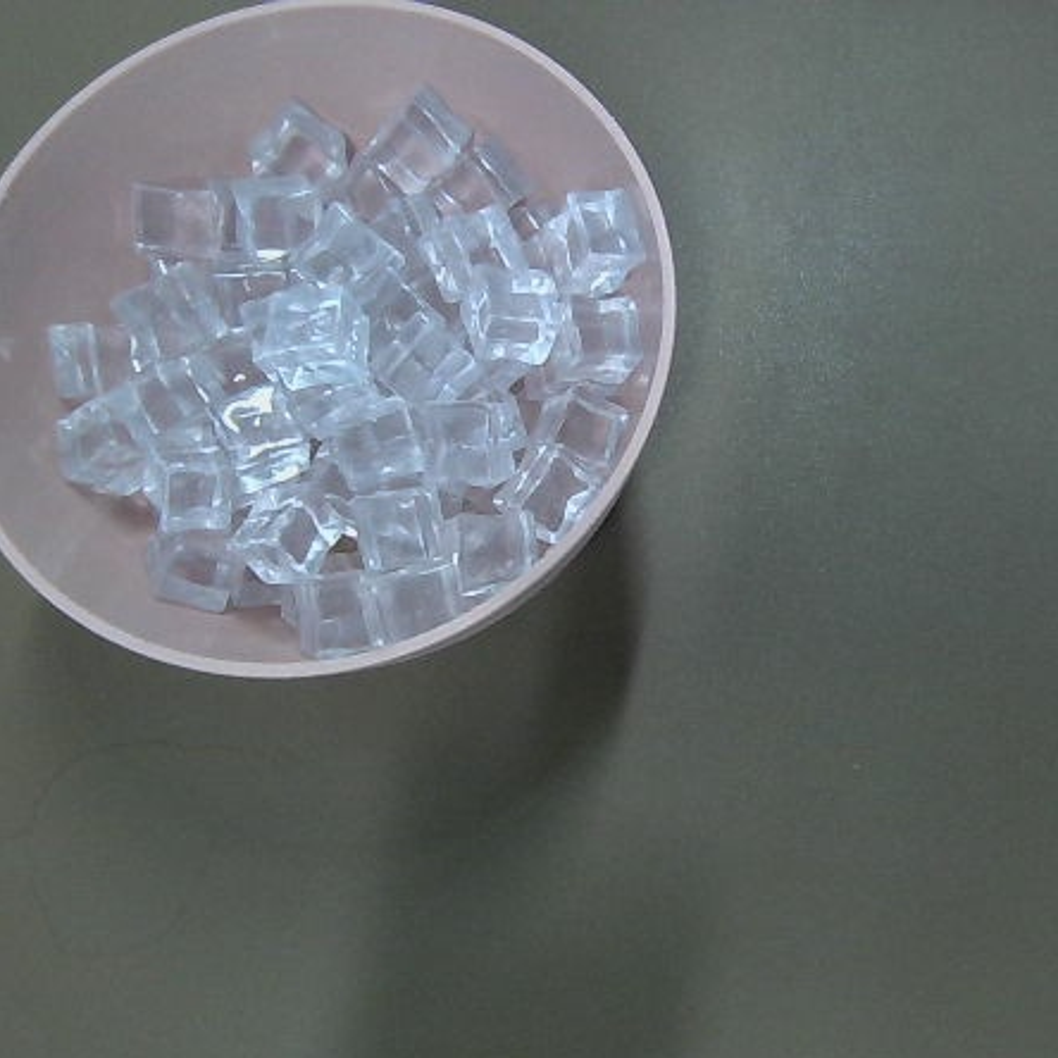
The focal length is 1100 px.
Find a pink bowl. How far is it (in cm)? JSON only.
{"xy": [175, 113], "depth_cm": 33.6}
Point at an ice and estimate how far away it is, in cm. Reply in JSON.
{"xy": [301, 144], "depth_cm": 35.1}
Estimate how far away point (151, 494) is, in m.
0.329
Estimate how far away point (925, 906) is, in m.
0.345
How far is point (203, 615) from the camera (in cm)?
33.0
